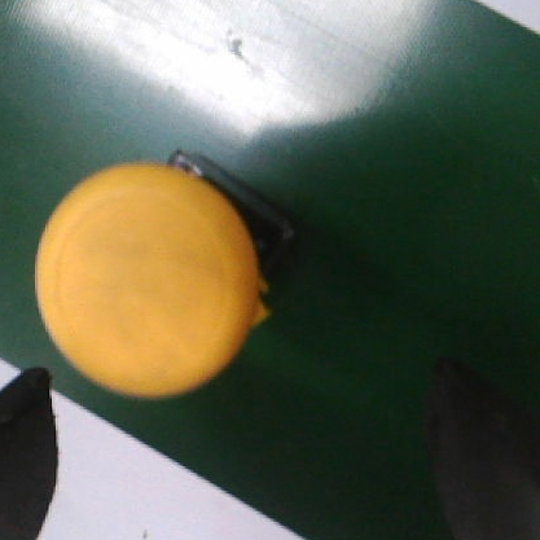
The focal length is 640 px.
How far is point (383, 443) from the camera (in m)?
0.179
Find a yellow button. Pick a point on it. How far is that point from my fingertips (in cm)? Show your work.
Where the fingertips would meet: pixel (254, 413), depth ≈ 11.7 cm
Yellow button: pixel (148, 273), depth ≈ 10.4 cm
Forward = object depth − fingertip depth = 10.4 − 11.7 = -1.3 cm
Right of the fingertips ≈ -1.8 cm
Down from the fingertips ≈ -2.6 cm
Distance = √(forward² + right² + down²) = √((-1.3)² + (-1.8)² + (-2.6)²) = 3.4 cm
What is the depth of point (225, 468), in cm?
18.6
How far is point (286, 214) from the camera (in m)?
0.175
